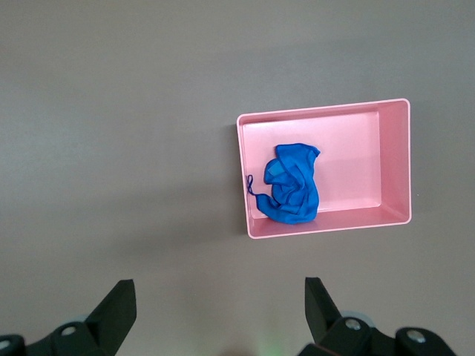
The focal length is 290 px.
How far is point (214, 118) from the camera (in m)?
0.631
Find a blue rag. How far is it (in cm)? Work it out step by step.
Pixel: (292, 204)
Edge pixels: (282, 221), (283, 144)
Size in pixels = √((283 - 282)² + (221 - 144)²) = 77 px
Actual size ≈ 16.6 cm
Depth = focal length × actual size / size in pixels = 290 × 16.6 / 77 = 62.5 cm
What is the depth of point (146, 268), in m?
0.687
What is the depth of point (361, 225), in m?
0.572
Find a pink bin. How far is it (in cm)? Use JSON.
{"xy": [361, 139], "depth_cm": 63.5}
